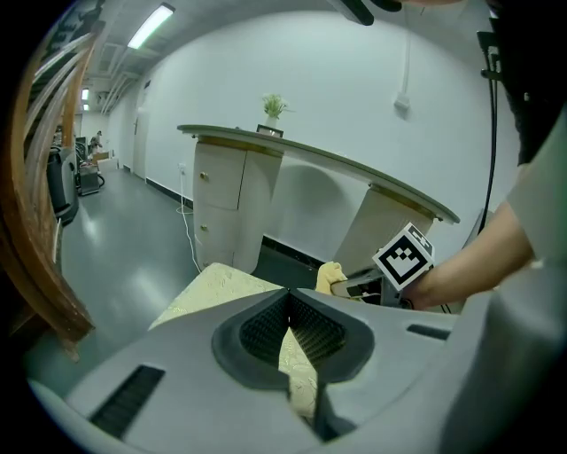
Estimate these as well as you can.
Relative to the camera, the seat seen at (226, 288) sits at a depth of 256 mm.
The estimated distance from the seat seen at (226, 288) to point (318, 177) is 797 mm.
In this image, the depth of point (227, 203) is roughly 477 mm.
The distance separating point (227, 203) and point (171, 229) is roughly 883 mm.
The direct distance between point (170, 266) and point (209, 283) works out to 685 mm.
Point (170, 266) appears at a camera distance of 652 mm.
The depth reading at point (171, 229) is 932 mm.
